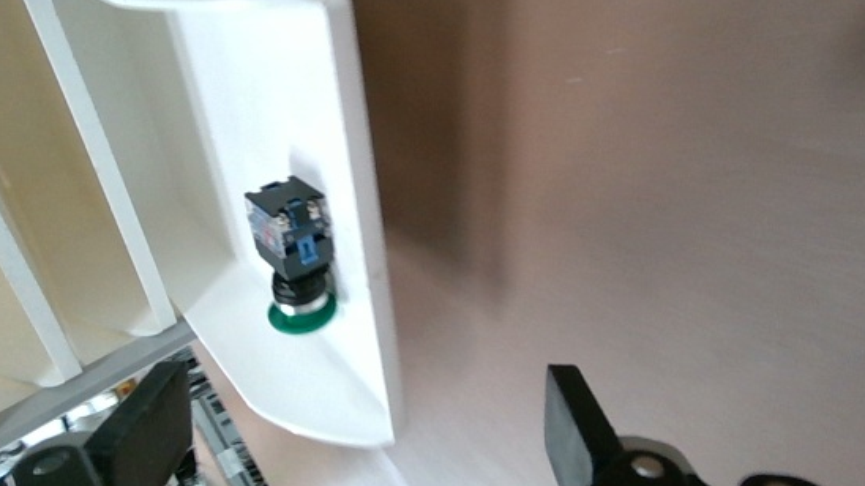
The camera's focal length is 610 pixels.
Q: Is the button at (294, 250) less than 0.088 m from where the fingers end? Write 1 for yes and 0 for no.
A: 0
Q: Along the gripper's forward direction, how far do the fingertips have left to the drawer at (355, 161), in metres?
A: 0.10 m.
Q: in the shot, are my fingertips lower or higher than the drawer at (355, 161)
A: Lower.
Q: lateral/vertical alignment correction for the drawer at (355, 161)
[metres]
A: Left: 0.01 m; up: 0.06 m.
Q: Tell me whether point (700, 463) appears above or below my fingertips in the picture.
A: Below.
